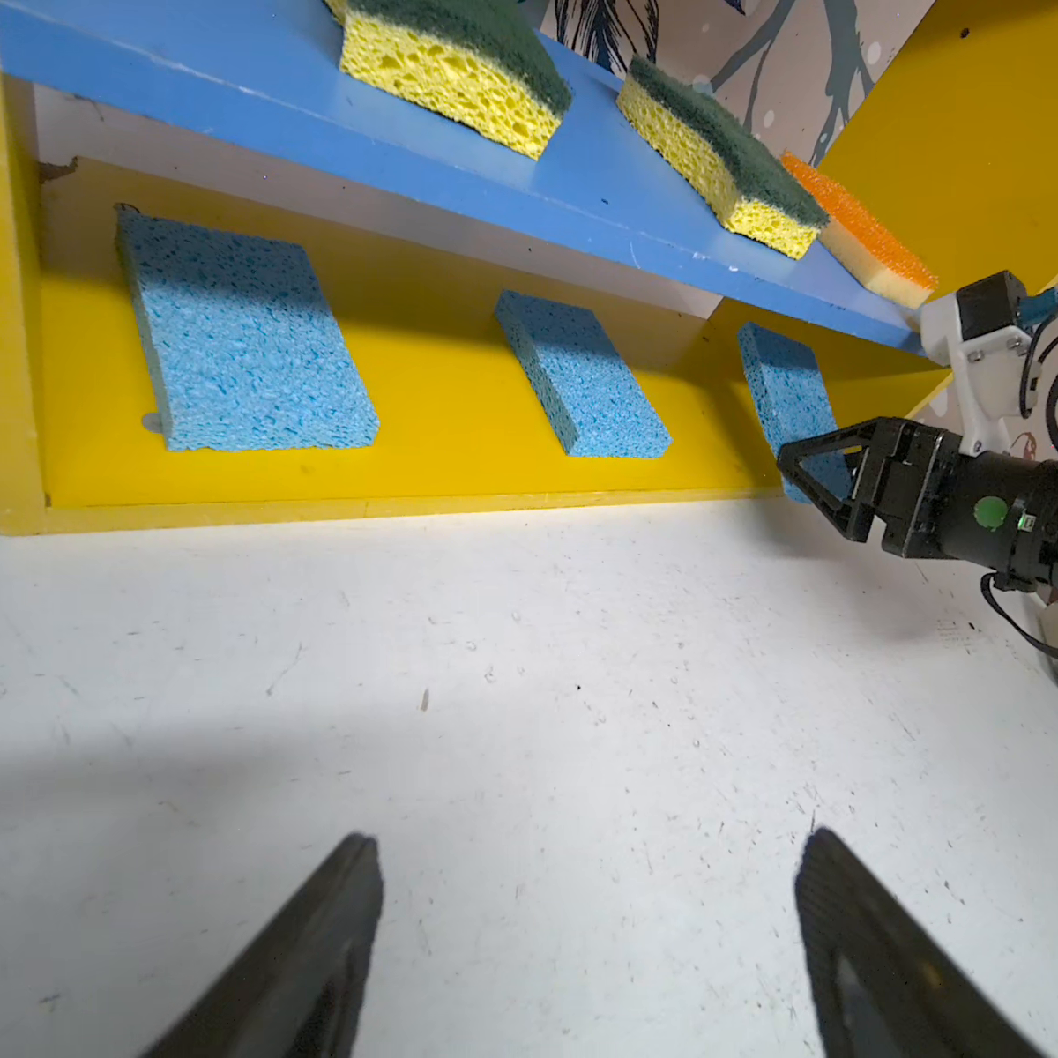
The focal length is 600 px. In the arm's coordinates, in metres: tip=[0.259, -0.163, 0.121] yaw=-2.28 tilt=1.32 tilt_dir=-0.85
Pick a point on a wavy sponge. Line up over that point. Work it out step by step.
Wavy sponge: at (250, 365)
Where the gripper would land: (379, 1003)
Error right in the picture ≈ -0.105 m
Error up in the picture ≈ 0.180 m
Picture right, in the arm's axes = (cos(yaw), sin(yaw)) = (cos(-2.28), sin(-2.28)) = (-0.651, -0.759)
Picture up, in the arm's axes = (-sin(yaw), cos(yaw)) = (0.759, -0.651)
Move = error right × picture right + error up × picture up = -0.105 × (-0.651, -0.759) + 0.180 × (0.759, -0.651) = (0.205, -0.037) m
Goal = tip + move = (0.259, -0.163) + (0.205, -0.037) = (0.464, -0.200) m
Distance to move = √(0.205² + (-0.037)²) = 0.208 m
Lined up before the move (within 0.02 m)? 0.208 ≥ 0.02, so no
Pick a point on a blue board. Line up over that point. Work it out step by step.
Blue board: at (221, 68)
Where the gripper would land: (379, 1003)
Error right in the picture ≈ -0.106 m
Error up in the picture ≈ 0.122 m
Picture right, in the arm's axes = (cos(yaw), sin(yaw)) = (cos(-2.28), sin(-2.28)) = (-0.651, -0.759)
Picture up, in the arm's axes = (-sin(yaw), cos(yaw)) = (0.759, -0.651)
Move = error right × picture right + error up × picture up = -0.106 × (-0.651, -0.759) + 0.122 × (0.759, -0.651) = (0.162, 0.001) m
Goal = tip + move = (0.259, -0.163) + (0.162, 0.001) = (0.421, -0.162) m
Distance to move = √(0.162² + 0.001²) = 0.162 m
Lined up before the move (within 0.02 m)? 0.162 ≥ 0.02, so no
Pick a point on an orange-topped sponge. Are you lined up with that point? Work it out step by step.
Orange-topped sponge: at (885, 266)
Where the gripper would land: (379, 1003)
Error right in the picture ≈ 0.174 m
Error up in the picture ≈ 0.310 m
Picture right, in the arm's axes = (cos(yaw), sin(yaw)) = (cos(-2.28), sin(-2.28)) = (-0.651, -0.759)
Picture up, in the arm's axes = (-sin(yaw), cos(yaw)) = (0.759, -0.651)
Move = error right × picture right + error up × picture up = 0.174 × (-0.651, -0.759) + 0.310 × (0.759, -0.651) = (0.122, -0.334) m
Goal = tip + move = (0.259, -0.163) + (0.122, -0.334) = (0.381, -0.497) m
Distance to move = √(0.122² + (-0.334)²) = 0.356 m
Lined up (within 0.02 m)? 0.356 ≥ 0.02, so no
